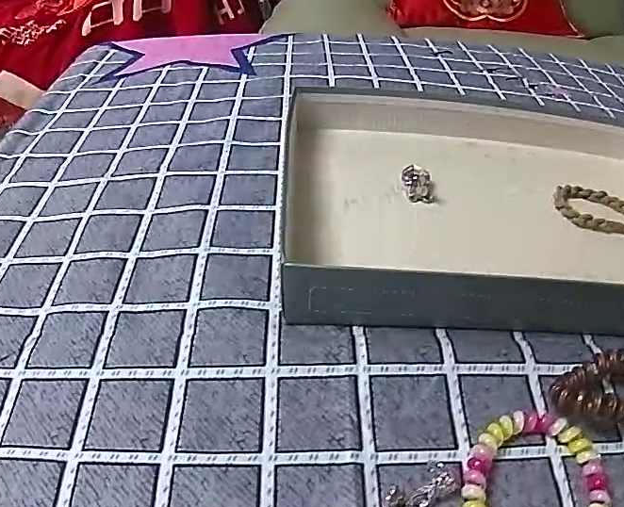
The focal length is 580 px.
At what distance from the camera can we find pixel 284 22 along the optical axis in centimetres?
87.9

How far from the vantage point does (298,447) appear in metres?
0.22

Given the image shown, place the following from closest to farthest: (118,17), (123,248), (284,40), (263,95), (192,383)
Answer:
(192,383), (123,248), (263,95), (284,40), (118,17)

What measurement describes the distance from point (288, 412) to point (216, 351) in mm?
47

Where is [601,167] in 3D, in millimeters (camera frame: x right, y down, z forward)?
(225, -76, 415)

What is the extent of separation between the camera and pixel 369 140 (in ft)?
1.36

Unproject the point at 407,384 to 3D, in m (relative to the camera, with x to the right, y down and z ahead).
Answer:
(0.041, 0.055, 0.242)

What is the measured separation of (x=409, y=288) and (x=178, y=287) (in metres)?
0.12

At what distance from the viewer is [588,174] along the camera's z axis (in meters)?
0.40

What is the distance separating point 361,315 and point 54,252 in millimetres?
181

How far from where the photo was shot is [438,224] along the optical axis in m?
0.33

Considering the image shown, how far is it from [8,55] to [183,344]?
1018mm

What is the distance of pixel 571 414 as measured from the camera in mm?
231

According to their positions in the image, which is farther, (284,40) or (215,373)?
(284,40)

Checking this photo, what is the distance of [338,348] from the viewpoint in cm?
25.7

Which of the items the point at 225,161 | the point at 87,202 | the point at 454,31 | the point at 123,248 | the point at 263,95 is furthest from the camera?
the point at 454,31

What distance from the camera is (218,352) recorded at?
25.3cm

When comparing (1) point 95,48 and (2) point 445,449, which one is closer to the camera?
(2) point 445,449

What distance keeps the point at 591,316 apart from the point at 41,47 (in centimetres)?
107.9

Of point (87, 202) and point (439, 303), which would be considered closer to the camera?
point (439, 303)

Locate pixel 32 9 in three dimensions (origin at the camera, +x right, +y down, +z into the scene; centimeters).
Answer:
(-62.8, -60.1, 116.9)

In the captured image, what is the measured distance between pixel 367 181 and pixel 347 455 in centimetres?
19.9

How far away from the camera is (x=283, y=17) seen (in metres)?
0.89
